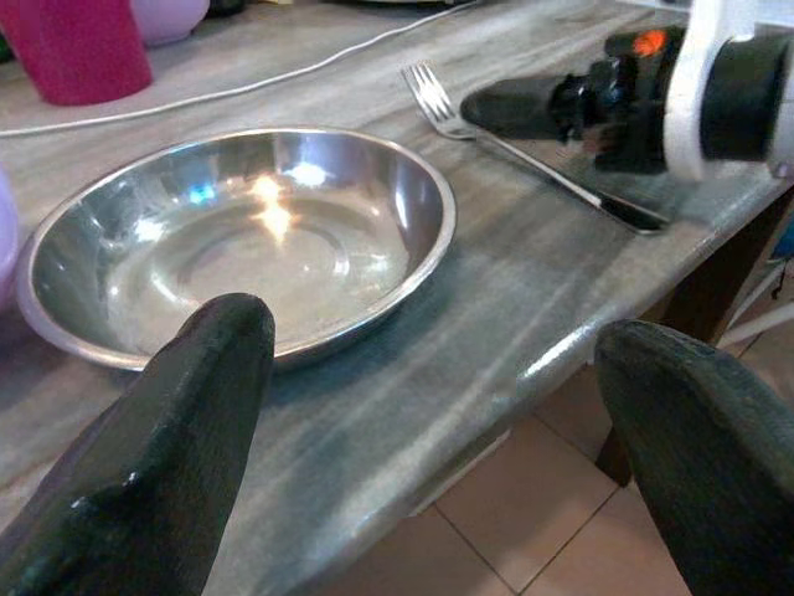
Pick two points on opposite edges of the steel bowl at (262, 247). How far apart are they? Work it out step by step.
Actual size ≈ 15.0 cm
Edge pixels: (23, 253), (449, 243)
Apparent size = √((449 − 23)² + (253 − 243)²) = 426 px
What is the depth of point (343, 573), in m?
0.133
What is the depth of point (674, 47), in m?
0.192
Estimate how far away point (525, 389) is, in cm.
16.8
